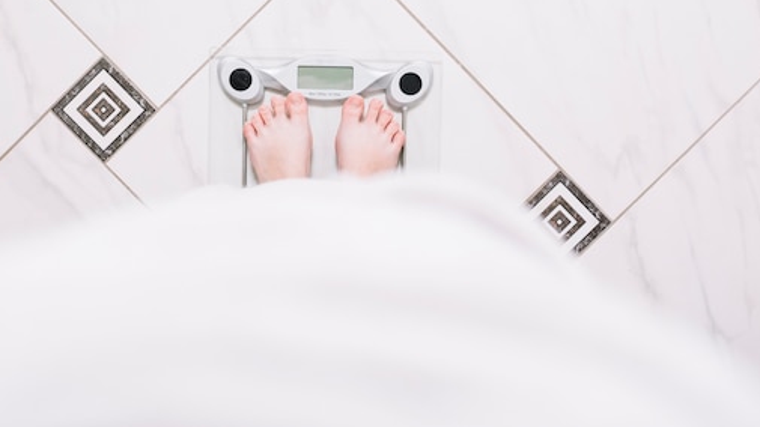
Could you estimate how far the point at (703,62) is from the camera?
1.70 meters

Could you estimate how far the scale platform located at (325,105) is from the camera?
1.72 meters

Could you estimate how far the point at (295,29) is from the camera?
1.69 meters

Could you estimate how far the point at (27,148) is from the camera?
1.69 meters

Could you estimate how far the point at (241,38) is from the camera?
1.69 meters

Could you work out the distance between the scale platform located at (325,105) and the point at (295,29)?
0.11 meters

